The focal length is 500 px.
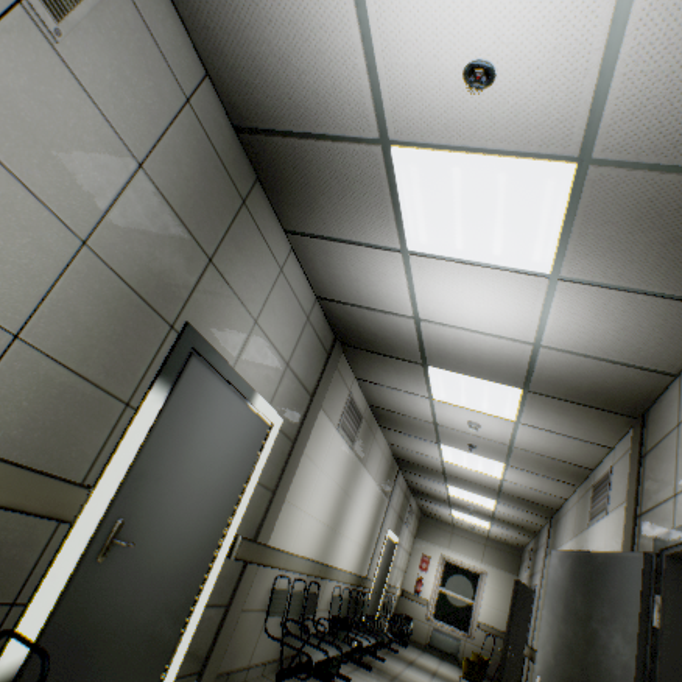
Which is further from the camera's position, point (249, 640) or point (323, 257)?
point (249, 640)

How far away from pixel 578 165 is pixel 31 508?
9.79 ft

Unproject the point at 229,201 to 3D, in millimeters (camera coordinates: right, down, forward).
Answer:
(-716, -908, 3130)

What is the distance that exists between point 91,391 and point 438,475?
8.45 m

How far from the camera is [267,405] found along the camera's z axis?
4278 mm

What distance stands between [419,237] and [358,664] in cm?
788

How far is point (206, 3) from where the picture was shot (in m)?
2.22

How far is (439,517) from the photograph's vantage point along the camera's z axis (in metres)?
15.3

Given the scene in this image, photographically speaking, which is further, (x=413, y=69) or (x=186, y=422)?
(x=186, y=422)

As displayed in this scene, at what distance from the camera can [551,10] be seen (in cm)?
174

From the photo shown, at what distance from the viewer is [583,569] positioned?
416 cm

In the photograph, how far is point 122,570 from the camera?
307 centimetres

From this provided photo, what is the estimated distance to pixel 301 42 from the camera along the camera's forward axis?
223cm

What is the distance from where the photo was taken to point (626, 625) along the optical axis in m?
3.43

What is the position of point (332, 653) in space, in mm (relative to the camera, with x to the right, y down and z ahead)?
(-90, 3304, 5737)

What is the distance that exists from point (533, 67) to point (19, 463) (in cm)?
277

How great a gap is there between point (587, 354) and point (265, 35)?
3209 millimetres

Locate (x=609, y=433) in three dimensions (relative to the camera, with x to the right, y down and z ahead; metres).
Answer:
(2.71, 0.90, 5.14)

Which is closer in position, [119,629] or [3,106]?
[3,106]

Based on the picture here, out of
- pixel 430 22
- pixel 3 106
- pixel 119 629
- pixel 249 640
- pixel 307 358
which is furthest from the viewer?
pixel 249 640

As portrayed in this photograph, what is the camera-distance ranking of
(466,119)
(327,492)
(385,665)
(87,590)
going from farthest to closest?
(385,665) → (327,492) → (87,590) → (466,119)

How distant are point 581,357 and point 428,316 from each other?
1.23 m

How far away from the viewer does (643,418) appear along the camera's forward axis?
4.47 metres
